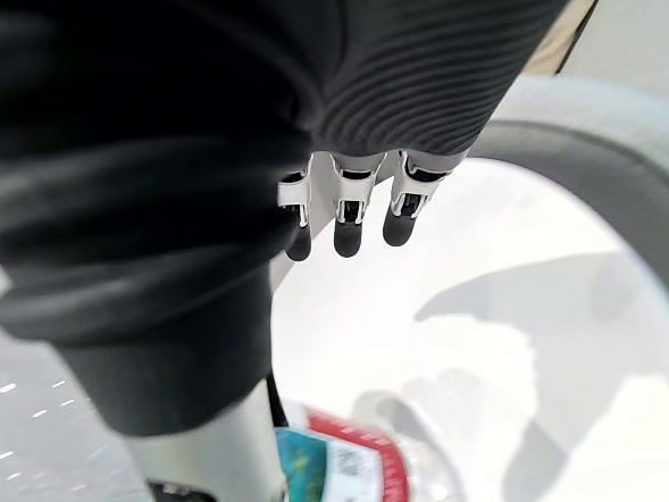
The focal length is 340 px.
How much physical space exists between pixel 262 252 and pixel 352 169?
2.56 inches

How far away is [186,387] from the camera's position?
0.057 meters

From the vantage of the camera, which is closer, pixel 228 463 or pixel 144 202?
pixel 144 202

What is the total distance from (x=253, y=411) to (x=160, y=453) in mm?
18

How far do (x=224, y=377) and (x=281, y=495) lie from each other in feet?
0.142

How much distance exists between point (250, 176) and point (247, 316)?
2.4 cm

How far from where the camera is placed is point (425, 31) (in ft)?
0.177

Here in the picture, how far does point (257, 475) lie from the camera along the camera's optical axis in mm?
72

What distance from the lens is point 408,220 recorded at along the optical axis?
0.153 meters

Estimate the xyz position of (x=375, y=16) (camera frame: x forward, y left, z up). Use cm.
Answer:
(5.0, -0.6, 3.2)

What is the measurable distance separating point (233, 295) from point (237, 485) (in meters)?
0.043

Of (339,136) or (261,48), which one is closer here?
(261,48)

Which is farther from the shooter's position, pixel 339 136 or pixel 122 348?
pixel 339 136

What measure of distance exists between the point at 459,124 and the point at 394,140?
1.5cm

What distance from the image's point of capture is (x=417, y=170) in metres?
0.120

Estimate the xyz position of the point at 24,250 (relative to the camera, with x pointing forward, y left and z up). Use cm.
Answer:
(4.5, 4.1, 0.0)

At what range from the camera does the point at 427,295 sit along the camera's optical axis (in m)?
0.275

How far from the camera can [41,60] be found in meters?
0.037

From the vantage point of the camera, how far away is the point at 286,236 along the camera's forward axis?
0.062m

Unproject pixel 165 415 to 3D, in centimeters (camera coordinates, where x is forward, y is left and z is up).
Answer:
(5.8, 3.0, -2.9)

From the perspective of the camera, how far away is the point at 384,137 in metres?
0.085
